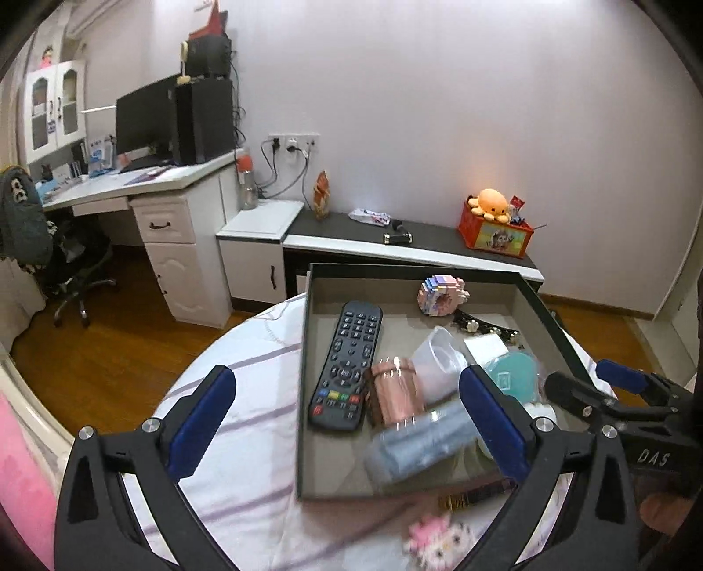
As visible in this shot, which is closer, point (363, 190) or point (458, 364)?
point (458, 364)

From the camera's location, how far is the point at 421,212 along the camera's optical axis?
4.247 ft

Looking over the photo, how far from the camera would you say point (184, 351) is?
1.06m

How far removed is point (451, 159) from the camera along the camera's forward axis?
3.631 feet

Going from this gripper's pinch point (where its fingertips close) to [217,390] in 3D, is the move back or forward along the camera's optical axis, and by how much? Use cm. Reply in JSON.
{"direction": "back", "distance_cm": 4.0}

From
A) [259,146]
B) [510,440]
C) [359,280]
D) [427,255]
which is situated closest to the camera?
[510,440]

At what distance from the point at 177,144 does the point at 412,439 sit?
1213mm

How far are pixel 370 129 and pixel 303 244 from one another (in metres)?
0.62

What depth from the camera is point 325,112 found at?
1041mm

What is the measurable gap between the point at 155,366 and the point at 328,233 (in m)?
1.00

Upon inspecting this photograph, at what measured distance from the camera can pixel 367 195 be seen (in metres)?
1.27

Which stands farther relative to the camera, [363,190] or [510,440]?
[363,190]

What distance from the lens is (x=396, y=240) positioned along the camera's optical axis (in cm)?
109.3

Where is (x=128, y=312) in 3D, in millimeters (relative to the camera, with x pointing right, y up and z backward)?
(-1252, -135, -1191)

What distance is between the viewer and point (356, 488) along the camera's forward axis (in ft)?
0.54

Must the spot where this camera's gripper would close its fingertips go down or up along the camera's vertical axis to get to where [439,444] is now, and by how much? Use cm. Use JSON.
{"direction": "down", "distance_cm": 6.7}

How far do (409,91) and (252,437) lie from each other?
129.6 centimetres

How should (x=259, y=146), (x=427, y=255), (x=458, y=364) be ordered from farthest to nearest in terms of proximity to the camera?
1. (x=259, y=146)
2. (x=427, y=255)
3. (x=458, y=364)

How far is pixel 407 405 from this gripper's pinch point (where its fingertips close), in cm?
8.8

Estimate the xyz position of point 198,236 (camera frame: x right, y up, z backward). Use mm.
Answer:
(-564, 201, -922)

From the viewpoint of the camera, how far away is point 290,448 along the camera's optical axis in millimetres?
192

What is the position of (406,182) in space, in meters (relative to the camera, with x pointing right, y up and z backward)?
(0.295, 0.513, -1.210)

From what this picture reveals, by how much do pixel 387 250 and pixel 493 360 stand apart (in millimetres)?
855

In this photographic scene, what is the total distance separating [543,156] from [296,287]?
1.43 metres

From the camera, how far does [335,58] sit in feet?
2.85

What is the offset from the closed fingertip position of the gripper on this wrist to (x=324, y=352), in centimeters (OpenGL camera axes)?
(-2.0, -3.0, -14.0)
